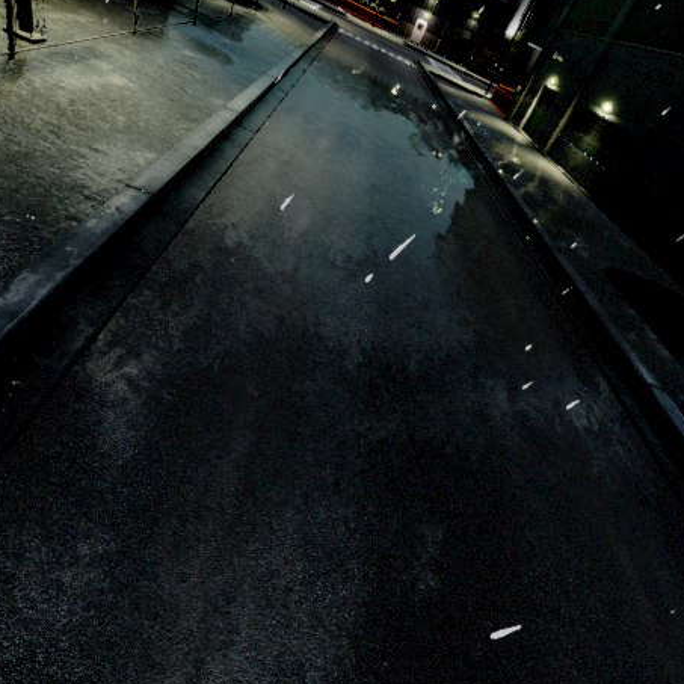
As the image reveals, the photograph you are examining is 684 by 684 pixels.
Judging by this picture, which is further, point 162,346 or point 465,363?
point 465,363

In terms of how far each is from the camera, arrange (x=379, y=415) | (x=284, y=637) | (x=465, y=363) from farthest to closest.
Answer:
(x=465, y=363), (x=379, y=415), (x=284, y=637)

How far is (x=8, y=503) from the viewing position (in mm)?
2795

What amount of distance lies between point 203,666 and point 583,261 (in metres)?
13.5

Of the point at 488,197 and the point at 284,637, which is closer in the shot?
the point at 284,637

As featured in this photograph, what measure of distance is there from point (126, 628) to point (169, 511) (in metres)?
0.78

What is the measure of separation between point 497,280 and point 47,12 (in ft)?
37.2

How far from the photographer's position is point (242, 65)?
1626 centimetres

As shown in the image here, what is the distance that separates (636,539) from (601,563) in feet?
2.45

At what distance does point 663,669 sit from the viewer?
3623 mm

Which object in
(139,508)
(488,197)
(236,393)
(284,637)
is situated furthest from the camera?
(488,197)

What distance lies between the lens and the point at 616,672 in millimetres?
3441

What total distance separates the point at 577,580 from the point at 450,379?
2.51m

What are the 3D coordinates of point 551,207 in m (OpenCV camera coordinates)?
(7.06, -4.42, 16.96)

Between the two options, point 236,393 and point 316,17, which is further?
point 316,17

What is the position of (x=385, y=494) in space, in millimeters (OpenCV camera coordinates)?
(374, 1301, 3988)

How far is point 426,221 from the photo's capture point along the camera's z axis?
1036 centimetres

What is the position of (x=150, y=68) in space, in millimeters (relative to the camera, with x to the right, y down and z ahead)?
(-4249, -5984, 11278)

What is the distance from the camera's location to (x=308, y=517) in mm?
3519

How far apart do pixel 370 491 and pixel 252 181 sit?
6.17m

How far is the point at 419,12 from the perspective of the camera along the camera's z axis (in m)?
68.8

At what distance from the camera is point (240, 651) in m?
2.62

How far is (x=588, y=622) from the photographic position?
371cm
